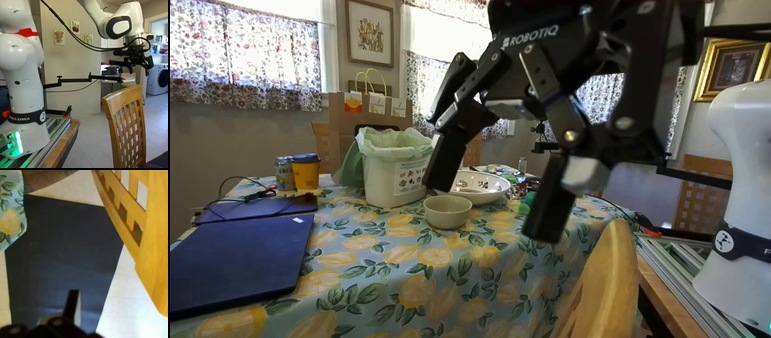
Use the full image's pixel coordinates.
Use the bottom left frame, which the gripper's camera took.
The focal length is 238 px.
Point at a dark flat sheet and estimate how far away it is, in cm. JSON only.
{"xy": [64, 257], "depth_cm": 149.7}
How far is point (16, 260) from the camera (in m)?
1.523
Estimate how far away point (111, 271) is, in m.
1.563
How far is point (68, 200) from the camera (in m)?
1.242
